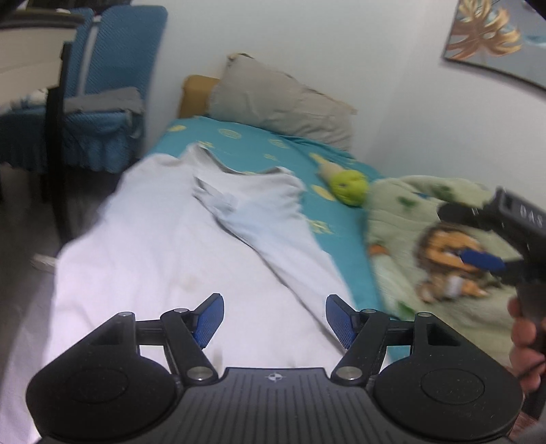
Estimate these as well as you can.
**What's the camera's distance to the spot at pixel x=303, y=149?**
The depth of the spot at pixel x=303, y=149 is 100.8 cm.

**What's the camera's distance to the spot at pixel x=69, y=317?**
The depth of the spot at pixel x=69, y=317 is 19.9 cm.

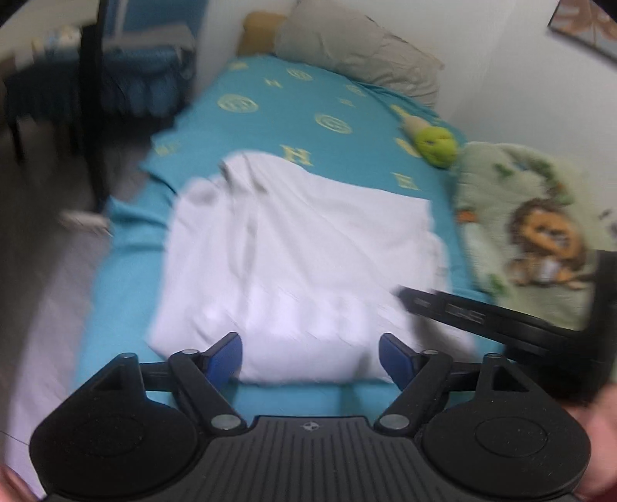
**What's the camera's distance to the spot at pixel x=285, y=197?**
The depth of the spot at pixel x=285, y=197 is 24.5 cm.

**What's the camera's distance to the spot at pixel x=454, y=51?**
The depth of the spot at pixel x=454, y=51 is 94.7 cm.

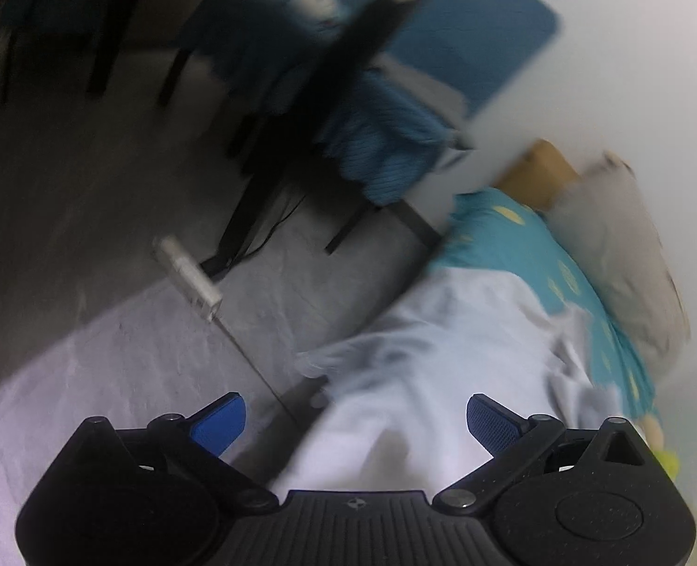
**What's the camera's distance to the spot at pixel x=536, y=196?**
The depth of the spot at pixel x=536, y=196 is 82.3 cm.

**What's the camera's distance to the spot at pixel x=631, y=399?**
The depth of the spot at pixel x=631, y=399 is 57.9 cm.

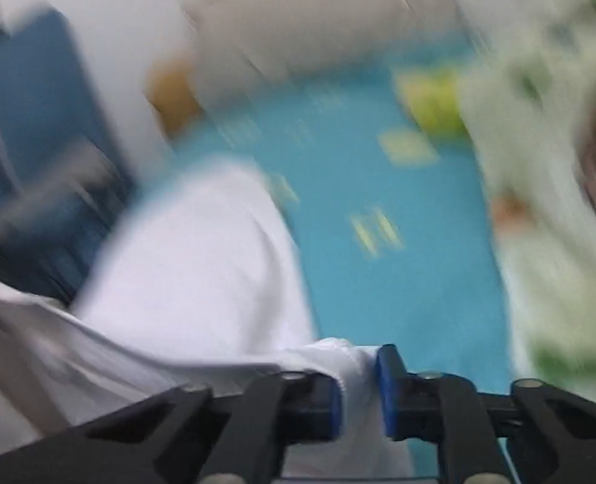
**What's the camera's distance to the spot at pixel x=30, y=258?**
The depth of the spot at pixel x=30, y=258 is 95.5 cm.

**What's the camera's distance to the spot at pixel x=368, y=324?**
The depth of the spot at pixel x=368, y=324 is 33.7 cm.

